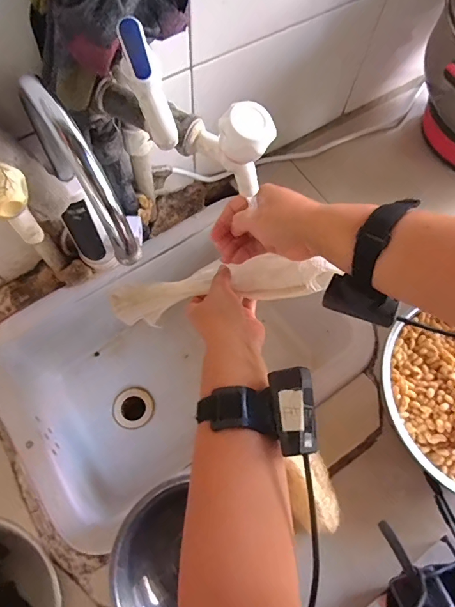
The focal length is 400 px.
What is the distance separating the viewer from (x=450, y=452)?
0.47 metres

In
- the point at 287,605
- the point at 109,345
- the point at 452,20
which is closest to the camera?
the point at 287,605

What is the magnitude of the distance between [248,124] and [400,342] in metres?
0.35

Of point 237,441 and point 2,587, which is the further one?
point 2,587

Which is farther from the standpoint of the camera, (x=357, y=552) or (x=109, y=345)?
(x=109, y=345)

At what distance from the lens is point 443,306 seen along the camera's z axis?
31.9 cm

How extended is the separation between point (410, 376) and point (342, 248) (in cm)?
24.2

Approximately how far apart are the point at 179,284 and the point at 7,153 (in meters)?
0.22

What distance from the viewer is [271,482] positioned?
31.4 cm

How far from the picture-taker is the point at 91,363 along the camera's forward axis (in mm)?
704

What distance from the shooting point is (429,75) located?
2.070 feet

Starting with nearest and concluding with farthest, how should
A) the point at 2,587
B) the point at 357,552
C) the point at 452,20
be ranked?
1. the point at 2,587
2. the point at 357,552
3. the point at 452,20

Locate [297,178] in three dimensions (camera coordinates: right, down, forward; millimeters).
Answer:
(122, -218, 699)

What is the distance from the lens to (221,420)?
0.33 meters

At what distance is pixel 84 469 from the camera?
56.8cm

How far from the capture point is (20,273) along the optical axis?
581mm

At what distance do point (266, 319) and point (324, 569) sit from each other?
15.77 inches

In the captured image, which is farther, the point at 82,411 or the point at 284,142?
the point at 284,142

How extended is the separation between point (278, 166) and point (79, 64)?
43.6cm

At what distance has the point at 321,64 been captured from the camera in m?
0.64

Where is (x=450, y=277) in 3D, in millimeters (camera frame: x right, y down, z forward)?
(169, -20, 303)

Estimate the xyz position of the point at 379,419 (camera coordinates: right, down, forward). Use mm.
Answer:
(206, 157, 542)

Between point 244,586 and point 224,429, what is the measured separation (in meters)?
0.11
